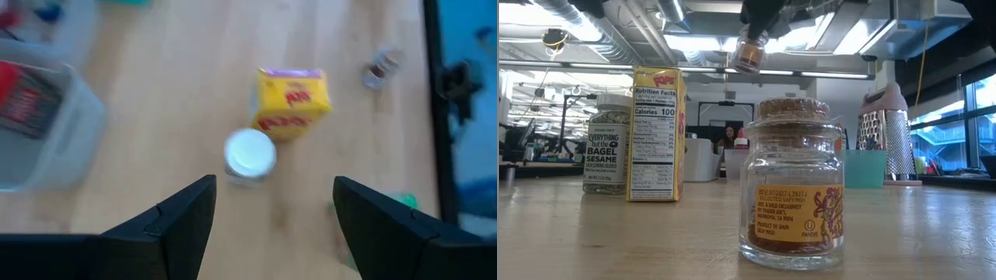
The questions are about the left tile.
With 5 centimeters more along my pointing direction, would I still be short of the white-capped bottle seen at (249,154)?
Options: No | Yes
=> Yes
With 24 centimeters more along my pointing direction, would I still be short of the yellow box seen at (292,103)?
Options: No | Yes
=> No
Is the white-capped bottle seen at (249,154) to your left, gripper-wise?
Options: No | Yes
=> Yes
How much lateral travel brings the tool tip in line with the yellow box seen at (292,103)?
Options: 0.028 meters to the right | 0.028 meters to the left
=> 0.028 meters to the right
